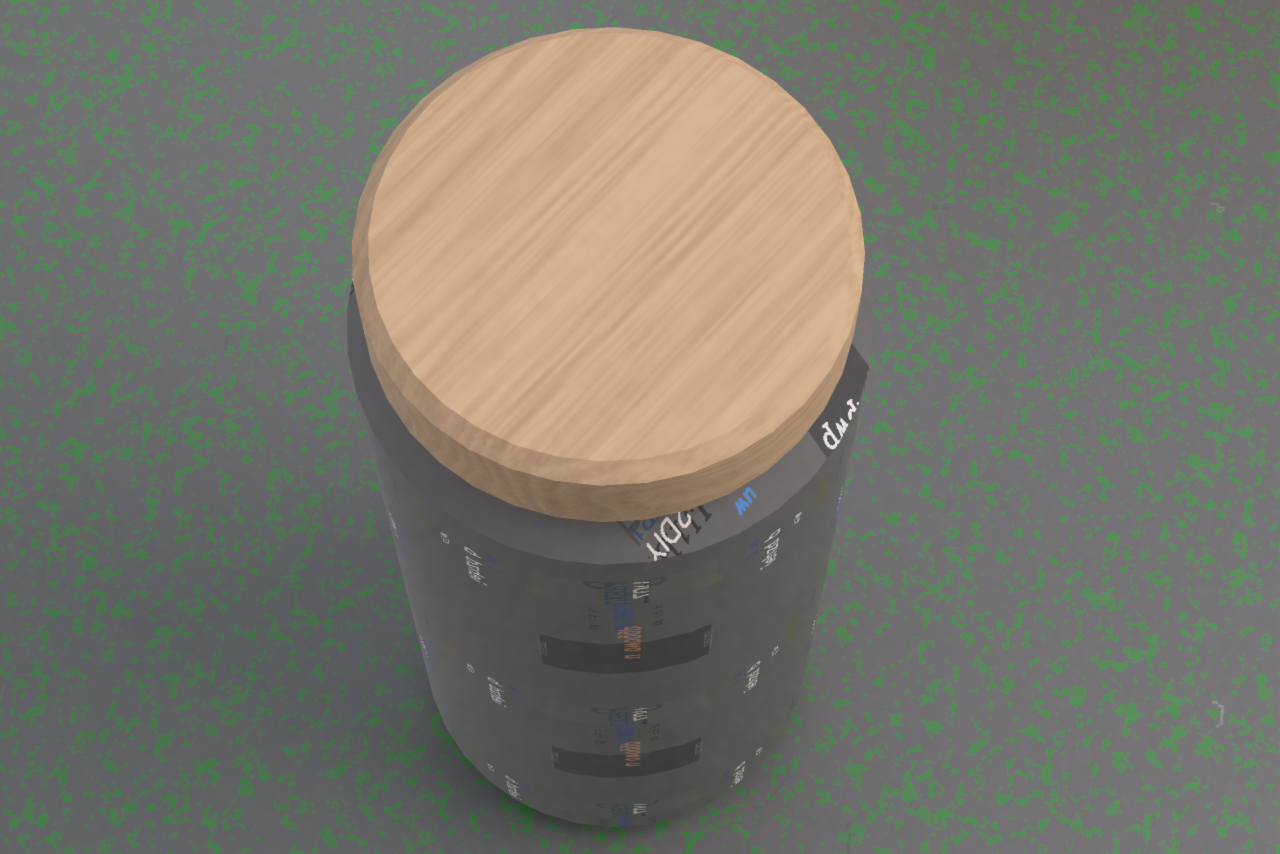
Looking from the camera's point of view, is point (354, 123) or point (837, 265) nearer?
point (837, 265)

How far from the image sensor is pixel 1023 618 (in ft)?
1.366

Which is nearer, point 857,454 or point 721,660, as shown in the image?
point 721,660

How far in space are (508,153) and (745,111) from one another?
0.090 feet

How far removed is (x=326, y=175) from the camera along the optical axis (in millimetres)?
449

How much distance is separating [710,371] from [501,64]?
0.148ft

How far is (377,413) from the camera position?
290 millimetres

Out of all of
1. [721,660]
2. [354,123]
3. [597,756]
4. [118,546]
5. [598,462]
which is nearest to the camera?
[598,462]

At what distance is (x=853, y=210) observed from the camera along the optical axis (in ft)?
0.921

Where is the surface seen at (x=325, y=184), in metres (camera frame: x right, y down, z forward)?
(-0.056, -0.043, 0.448)

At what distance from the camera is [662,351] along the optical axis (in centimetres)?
27.3

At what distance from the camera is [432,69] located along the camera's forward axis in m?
0.458

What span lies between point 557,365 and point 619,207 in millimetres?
21

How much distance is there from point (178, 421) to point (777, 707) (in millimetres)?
121

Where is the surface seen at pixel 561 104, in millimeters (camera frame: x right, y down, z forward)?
(-9, -37, 285)

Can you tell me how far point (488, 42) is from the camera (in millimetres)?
460

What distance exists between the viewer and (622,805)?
0.384 metres
